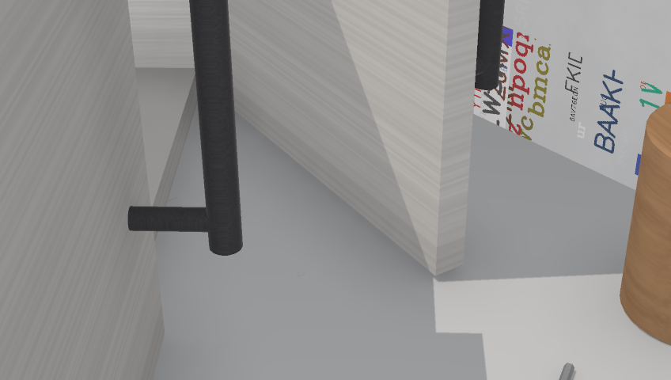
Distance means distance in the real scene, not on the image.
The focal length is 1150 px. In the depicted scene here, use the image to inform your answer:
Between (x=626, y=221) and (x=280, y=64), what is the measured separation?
167 mm

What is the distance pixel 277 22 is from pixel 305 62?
0.03m

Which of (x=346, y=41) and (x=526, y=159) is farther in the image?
(x=526, y=159)

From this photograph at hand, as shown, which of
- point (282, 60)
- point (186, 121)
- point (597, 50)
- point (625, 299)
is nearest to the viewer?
point (625, 299)

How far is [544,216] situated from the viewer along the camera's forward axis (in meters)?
0.50

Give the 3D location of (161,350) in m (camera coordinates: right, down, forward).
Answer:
(-0.064, 0.059, 0.424)

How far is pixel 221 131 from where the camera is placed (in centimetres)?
34.1

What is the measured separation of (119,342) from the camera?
1.155ft

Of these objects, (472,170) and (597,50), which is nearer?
(472,170)

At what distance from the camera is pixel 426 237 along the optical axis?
1.486 feet

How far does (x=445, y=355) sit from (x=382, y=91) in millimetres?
105

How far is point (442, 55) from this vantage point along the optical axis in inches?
16.01

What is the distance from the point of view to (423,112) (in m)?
0.43

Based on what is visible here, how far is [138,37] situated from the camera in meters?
0.58

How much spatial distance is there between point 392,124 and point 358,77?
1.03 inches

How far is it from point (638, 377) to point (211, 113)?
0.18 m

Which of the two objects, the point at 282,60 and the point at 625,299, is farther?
the point at 282,60

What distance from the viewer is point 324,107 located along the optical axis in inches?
19.41

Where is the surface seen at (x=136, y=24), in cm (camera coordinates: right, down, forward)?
(-10.0, -8.3, 57.4)

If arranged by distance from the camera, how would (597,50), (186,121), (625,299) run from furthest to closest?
(597,50)
(186,121)
(625,299)

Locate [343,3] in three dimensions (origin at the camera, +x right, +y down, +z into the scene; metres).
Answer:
(0.003, -0.074, 0.454)

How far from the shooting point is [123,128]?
0.35 meters

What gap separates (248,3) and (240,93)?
0.176 feet
